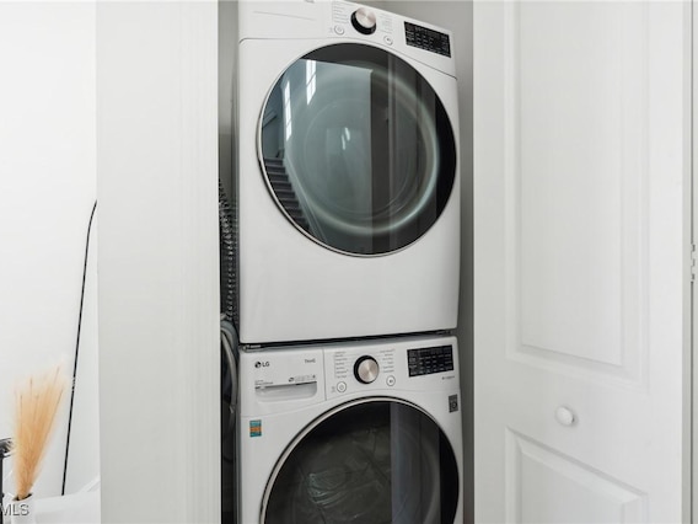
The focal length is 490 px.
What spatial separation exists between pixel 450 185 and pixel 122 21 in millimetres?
794

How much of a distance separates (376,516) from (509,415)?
0.40m

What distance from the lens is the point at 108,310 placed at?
2.73 ft

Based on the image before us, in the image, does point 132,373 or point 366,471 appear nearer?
point 132,373

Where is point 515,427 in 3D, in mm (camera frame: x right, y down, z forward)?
(352, 350, 1039)

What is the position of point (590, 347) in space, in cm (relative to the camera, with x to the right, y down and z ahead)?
(43, 15, 88)

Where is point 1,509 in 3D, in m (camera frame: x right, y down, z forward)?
(-0.65, 0.46, 0.89)

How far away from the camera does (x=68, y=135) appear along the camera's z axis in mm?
962

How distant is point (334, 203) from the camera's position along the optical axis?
1.11m

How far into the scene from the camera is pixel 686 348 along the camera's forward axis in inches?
28.9

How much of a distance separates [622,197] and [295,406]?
75 centimetres

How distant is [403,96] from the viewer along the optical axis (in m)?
1.19

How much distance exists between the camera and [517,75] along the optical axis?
1030 millimetres

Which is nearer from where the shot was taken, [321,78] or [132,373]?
[132,373]

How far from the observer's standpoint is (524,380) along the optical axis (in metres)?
1.02

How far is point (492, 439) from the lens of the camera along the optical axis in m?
1.11

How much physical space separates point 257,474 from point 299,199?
591 millimetres

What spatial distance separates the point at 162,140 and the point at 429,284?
69cm

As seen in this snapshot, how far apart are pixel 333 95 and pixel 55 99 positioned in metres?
0.58

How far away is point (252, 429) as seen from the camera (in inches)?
40.2

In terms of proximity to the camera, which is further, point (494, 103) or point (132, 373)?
point (494, 103)
